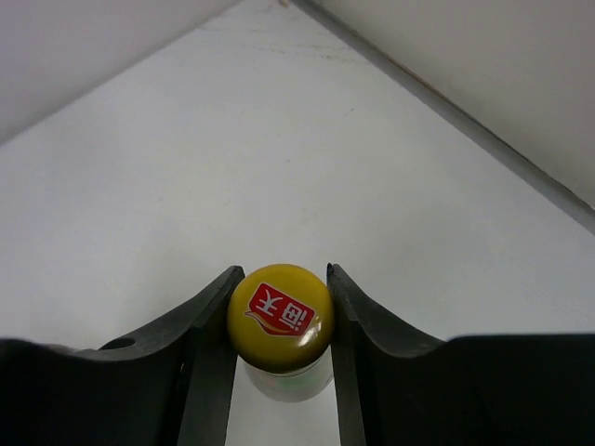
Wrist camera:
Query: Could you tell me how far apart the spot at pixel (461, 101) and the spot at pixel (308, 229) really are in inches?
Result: About 8.4 inches.
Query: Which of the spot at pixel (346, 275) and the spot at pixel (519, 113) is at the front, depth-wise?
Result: The spot at pixel (346, 275) is closest.
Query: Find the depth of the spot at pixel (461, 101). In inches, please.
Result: Somewhere near 15.1 inches.
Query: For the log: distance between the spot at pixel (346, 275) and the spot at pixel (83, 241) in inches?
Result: 14.5 inches
